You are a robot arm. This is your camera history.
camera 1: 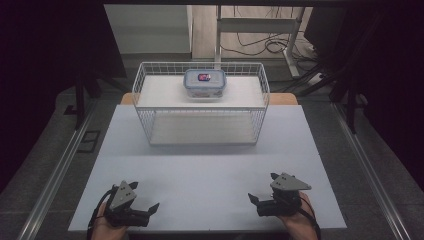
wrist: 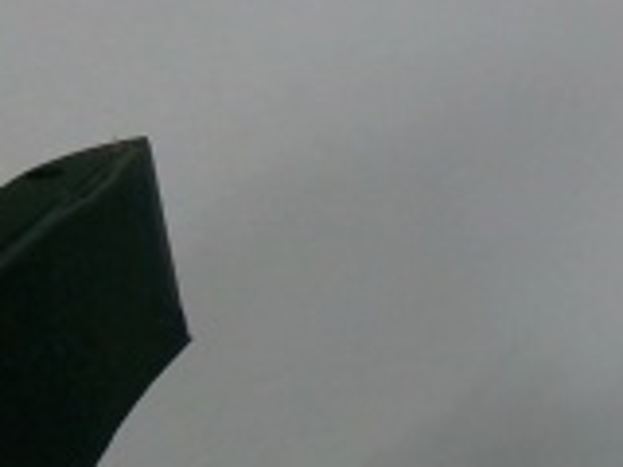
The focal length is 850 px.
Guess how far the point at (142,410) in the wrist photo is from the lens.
15.5 centimeters

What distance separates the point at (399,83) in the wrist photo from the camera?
18.1 centimeters

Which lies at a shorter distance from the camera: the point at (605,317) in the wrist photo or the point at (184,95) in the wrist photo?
the point at (605,317) in the wrist photo

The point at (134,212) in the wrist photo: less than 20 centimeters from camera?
yes

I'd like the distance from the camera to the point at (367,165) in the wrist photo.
17.2 centimeters

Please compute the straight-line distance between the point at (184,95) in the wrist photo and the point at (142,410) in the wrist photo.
7.0 centimeters

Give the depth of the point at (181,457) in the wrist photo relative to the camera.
14.9 centimeters

